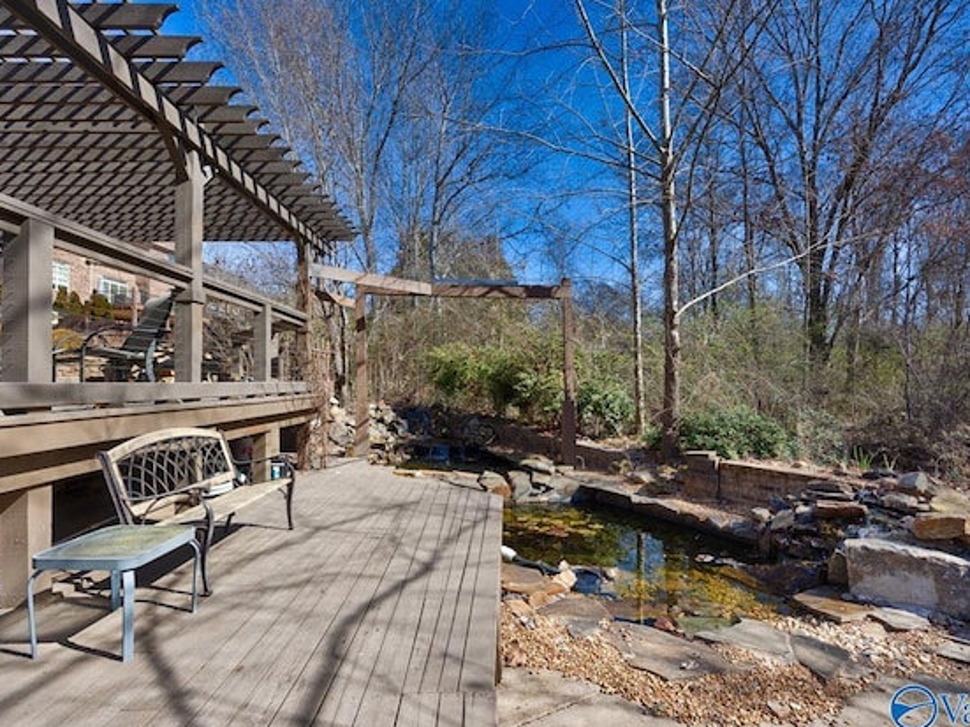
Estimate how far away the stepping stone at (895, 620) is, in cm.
337.7
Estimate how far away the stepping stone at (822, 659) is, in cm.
285.5
